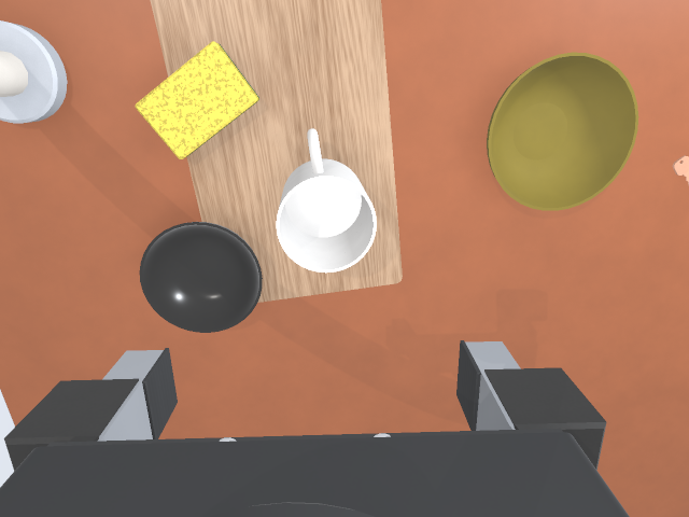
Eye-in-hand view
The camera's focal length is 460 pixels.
Looking at this photo, is the sponge at (x=197, y=100) or the bowl at (x=200, y=277) farther from where the picture was taken?
Answer:
bowl
Looking at this photo, is the mug at (x=324, y=214) or the spot at pixel (x=599, y=470) farther from where the picture was taken?
Answer:
spot at pixel (x=599, y=470)
Looking at this photo, is the spot at pixel (x=688, y=316) or the spot at pixel (x=225, y=323) farther from where the picture was taken?
Answer:
spot at pixel (x=688, y=316)
